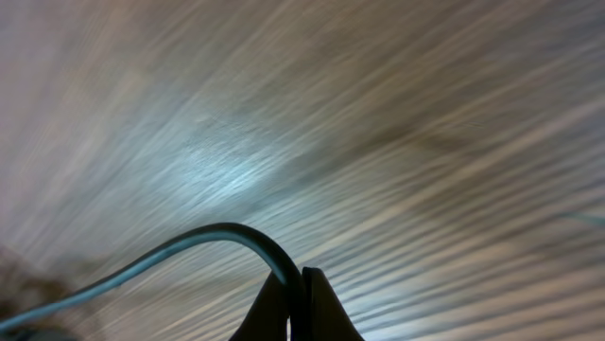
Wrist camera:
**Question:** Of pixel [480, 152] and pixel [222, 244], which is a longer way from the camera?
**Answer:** Looks like pixel [222, 244].

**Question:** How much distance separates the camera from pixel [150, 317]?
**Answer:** Close to 20.7 cm.

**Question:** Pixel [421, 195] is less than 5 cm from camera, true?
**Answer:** no

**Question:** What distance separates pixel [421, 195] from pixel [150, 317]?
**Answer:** Around 19.5 cm, point to point.

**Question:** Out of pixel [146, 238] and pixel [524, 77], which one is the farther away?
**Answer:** Pixel [146, 238].

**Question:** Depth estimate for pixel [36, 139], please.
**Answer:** Looks like 20.6 cm.

